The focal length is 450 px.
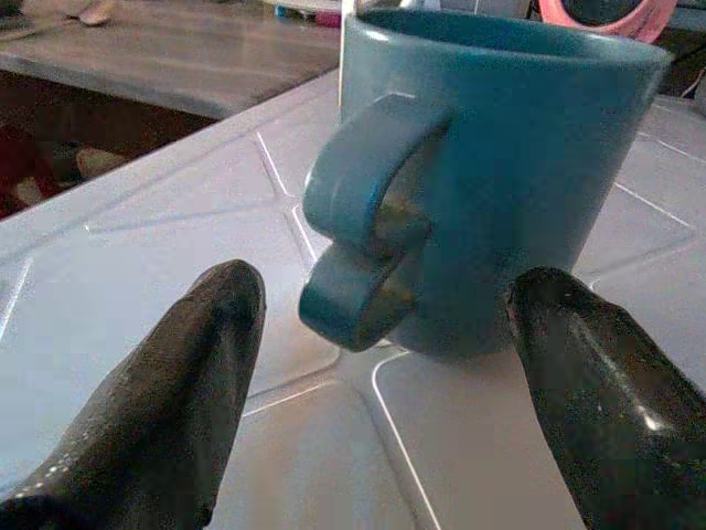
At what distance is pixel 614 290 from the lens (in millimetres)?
185

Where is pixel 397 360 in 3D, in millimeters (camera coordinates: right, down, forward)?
(14, 31, 139)

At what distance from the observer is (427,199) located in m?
0.10

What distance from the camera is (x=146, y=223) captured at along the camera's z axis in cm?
19.7

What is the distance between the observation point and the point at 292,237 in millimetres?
196

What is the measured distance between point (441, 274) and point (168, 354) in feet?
0.22

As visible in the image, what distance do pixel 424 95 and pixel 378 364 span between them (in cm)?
8.2

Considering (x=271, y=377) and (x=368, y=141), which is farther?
(x=271, y=377)

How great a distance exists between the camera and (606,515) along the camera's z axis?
6.7 cm

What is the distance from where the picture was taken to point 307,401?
124 millimetres

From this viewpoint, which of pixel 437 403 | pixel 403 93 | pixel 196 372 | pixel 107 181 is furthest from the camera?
pixel 107 181

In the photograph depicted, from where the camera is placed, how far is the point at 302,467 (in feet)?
0.35

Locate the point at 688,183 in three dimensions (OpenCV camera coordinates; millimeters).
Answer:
(214, -48, 284)

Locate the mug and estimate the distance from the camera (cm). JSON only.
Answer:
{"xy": [519, 188], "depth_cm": 9.3}

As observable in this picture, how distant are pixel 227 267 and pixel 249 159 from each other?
18.7cm

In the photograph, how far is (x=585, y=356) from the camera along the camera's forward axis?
7.0 cm
